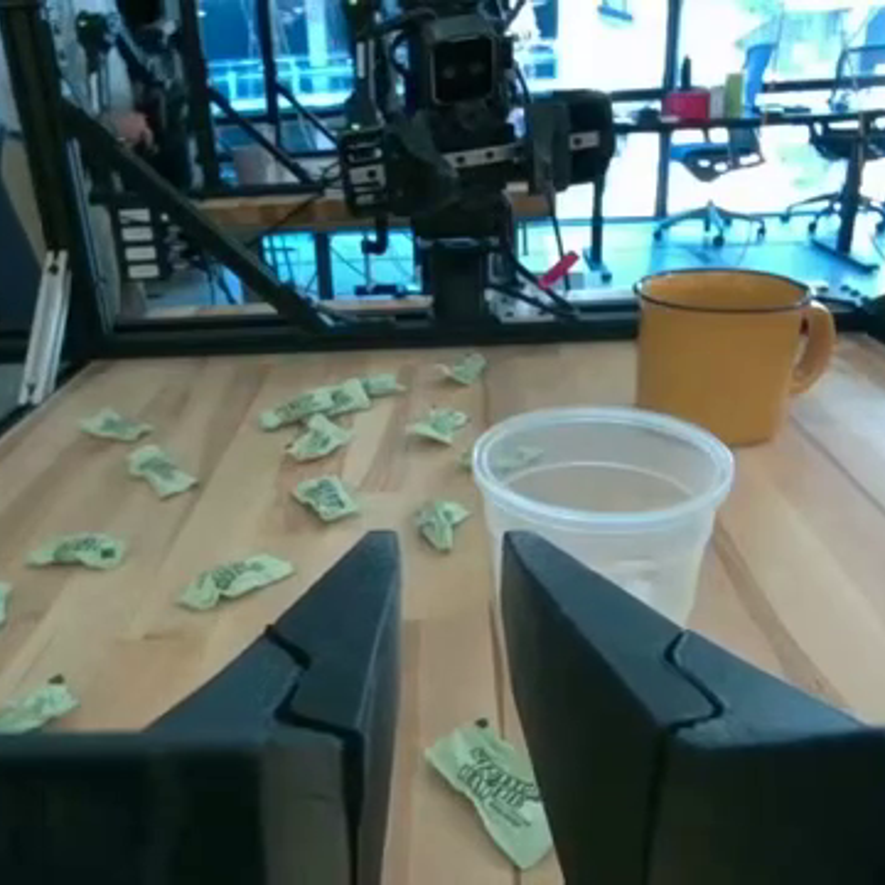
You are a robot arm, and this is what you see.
Operator: i need the depth for the translucent whitish cup
(in cm)
Robot: 38.5
Operator: In the camera on the hand, the pale green sachet seen at [47, 701] is how much up or down from the gripper center line in cm?
Robot: 16.4 down
Operator: what's the forward distance to the pale green sachet seen at [47, 701] from the fingertips along the approach axis
(in cm)
Robot: 17.5
Operator: Which way is the pale green sachet seen at [47, 701] from the fingertips, left or right, and how far in cm?
Robot: 15.3 left
